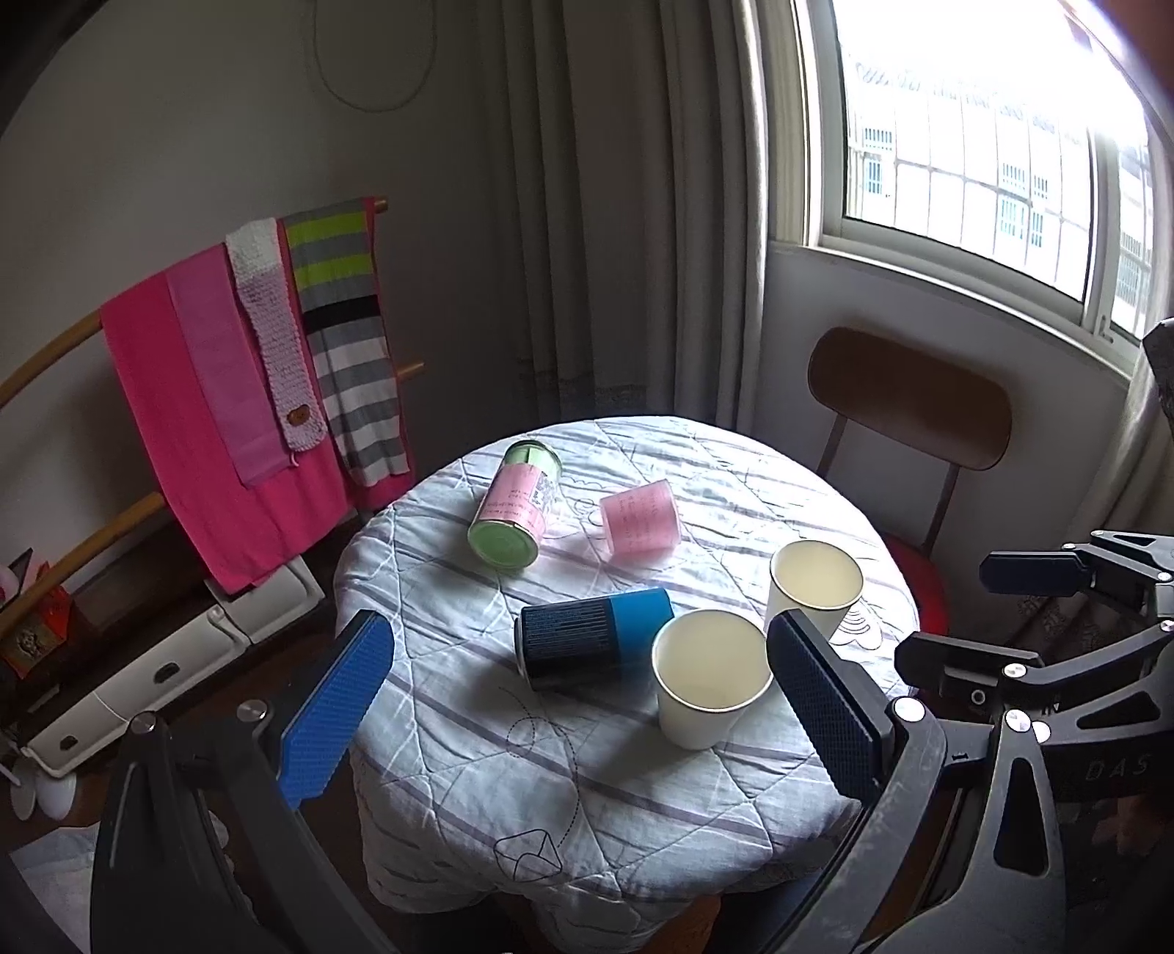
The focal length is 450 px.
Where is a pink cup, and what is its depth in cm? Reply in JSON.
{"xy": [639, 517], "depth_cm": 39.9}
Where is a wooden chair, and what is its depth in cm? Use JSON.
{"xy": [910, 400], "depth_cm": 67.1}
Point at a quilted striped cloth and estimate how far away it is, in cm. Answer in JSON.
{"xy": [588, 793], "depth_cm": 24.4}
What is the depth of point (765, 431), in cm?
101.5
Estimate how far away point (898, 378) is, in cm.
67.8
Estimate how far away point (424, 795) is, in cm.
24.2
